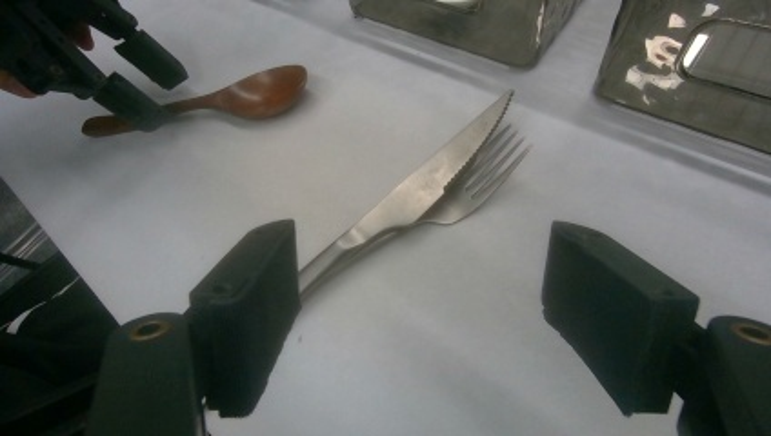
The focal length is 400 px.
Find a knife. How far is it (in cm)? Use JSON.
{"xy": [400, 209], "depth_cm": 20.4}
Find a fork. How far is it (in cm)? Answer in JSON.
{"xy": [502, 153], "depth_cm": 22.4}
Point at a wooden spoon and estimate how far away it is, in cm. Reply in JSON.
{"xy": [264, 95], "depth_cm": 26.1}
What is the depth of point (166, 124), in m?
0.29
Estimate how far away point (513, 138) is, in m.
0.23
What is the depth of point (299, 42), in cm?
30.4
